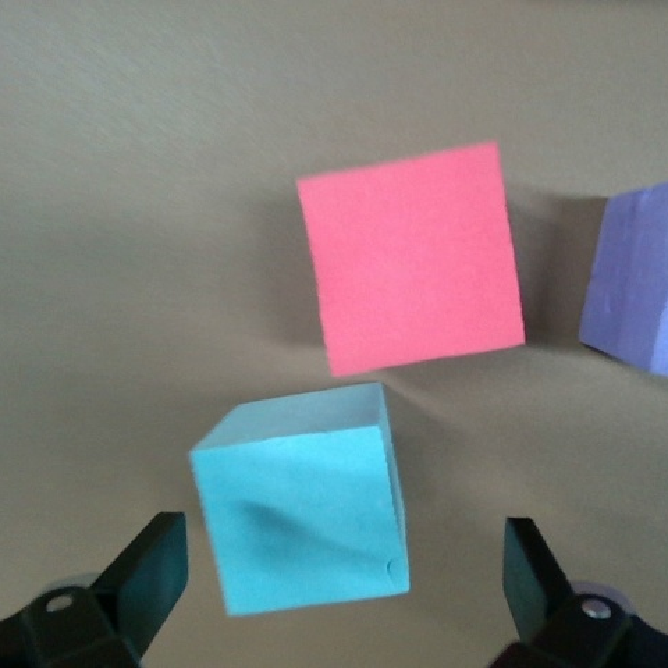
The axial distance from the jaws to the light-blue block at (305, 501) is 0.7 centimetres.
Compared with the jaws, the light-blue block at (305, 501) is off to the left.
